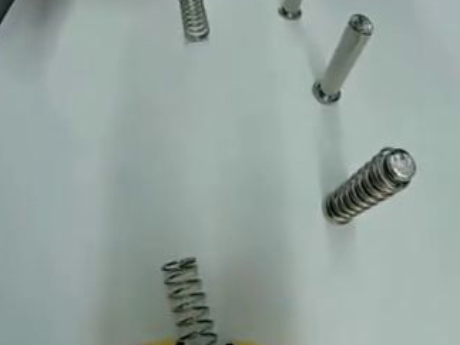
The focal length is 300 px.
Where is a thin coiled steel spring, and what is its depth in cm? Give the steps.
Position in the image: (194, 311)
Endpoints: (175, 324), (209, 313)
Size in the image = sqrt((209 - 175)^2 + (324 - 313)^2) = 36 px
Actual size: about 1.6 cm
Depth = focal length * actual size / size in the image = 300 * 1.6 / 36 = 13.3 cm
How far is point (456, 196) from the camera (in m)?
0.137
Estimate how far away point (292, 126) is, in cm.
15.0
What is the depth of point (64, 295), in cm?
13.1
